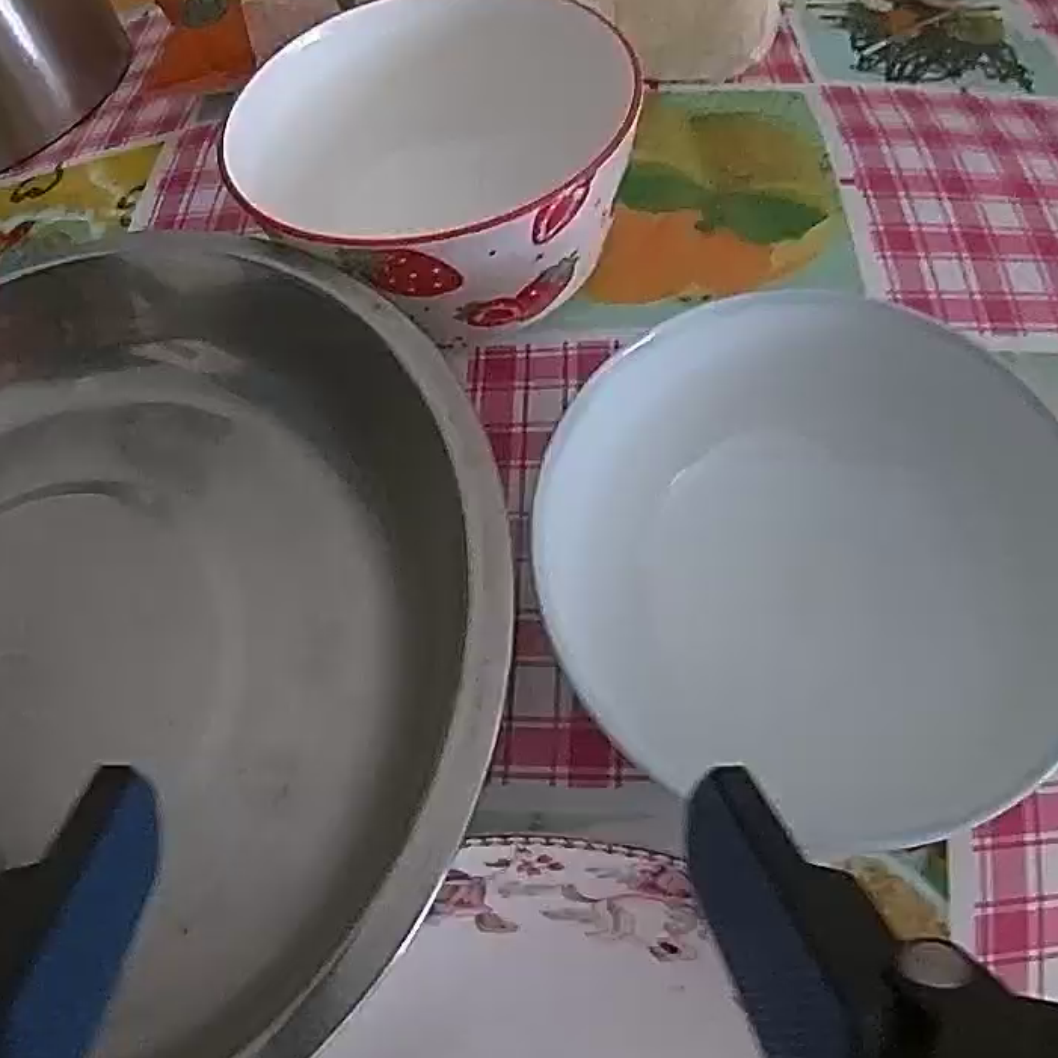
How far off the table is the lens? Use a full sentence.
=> The lens's height over the table is 19.9 cm.
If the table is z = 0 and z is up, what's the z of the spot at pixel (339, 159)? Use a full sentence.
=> Measured up from the table, the spot at pixel (339, 159) is at 4.0 cm.
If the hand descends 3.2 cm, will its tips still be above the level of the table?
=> Yes
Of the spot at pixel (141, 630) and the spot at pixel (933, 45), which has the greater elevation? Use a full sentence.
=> Of the spot at pixel (141, 630) and the spot at pixel (933, 45), the spot at pixel (141, 630) is higher.
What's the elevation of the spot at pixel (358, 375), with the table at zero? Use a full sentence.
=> The spot at pixel (358, 375) is 4.8 cm above the table.
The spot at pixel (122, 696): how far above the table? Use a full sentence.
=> Relative to the table, the height of the spot at pixel (122, 696) is 2.9 cm.
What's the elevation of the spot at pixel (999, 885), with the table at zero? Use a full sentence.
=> The spot at pixel (999, 885) is 0.0 cm above the table.
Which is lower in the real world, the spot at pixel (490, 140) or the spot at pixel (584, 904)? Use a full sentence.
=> Of the spot at pixel (490, 140) and the spot at pixel (584, 904), the spot at pixel (584, 904) is lower.
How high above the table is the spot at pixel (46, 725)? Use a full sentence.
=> The spot at pixel (46, 725) is 2.9 cm above the table.
